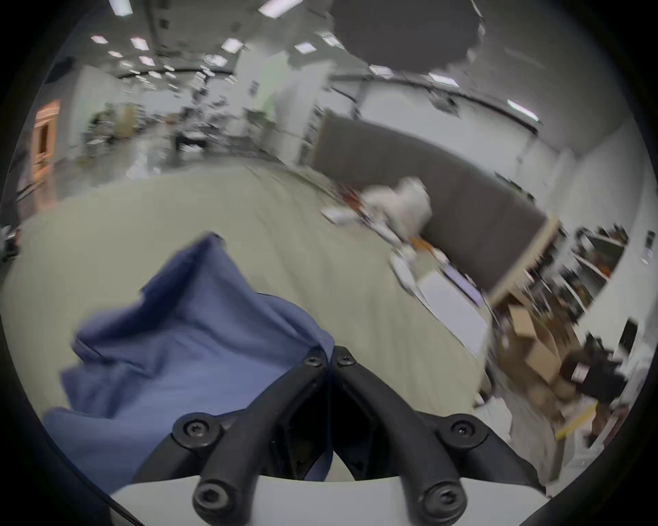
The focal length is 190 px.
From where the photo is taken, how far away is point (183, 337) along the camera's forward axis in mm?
166

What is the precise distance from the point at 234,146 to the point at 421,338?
460.9 cm

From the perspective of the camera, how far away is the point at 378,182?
0.744 m

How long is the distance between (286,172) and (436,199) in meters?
0.647

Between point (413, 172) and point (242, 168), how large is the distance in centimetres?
70.9

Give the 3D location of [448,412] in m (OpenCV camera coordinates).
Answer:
(0.175, 0.220, 0.193)

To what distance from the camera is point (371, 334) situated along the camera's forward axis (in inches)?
11.04

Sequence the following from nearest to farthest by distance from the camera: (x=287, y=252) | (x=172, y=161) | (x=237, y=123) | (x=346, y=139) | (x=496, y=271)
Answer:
1. (x=287, y=252)
2. (x=496, y=271)
3. (x=346, y=139)
4. (x=172, y=161)
5. (x=237, y=123)

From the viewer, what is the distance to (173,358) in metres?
0.146

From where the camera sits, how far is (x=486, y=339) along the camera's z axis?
0.342 metres

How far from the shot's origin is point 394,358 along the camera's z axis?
0.254 m

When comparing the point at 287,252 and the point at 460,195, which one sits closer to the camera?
the point at 287,252

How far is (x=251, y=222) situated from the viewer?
1.391 feet

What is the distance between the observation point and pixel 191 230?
13.23 inches

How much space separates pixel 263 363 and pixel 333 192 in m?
0.693

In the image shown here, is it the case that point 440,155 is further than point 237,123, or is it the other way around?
point 237,123

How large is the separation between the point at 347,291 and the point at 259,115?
372.2 centimetres

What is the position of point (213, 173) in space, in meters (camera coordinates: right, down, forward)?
(-0.455, -0.355, 0.623)

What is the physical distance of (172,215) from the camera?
354 mm

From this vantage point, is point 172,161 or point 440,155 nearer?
point 440,155

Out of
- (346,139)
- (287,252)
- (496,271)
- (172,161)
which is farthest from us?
(172,161)

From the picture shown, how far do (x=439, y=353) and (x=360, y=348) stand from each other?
0.155 metres

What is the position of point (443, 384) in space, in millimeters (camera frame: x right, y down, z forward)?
(180, 191, 232)
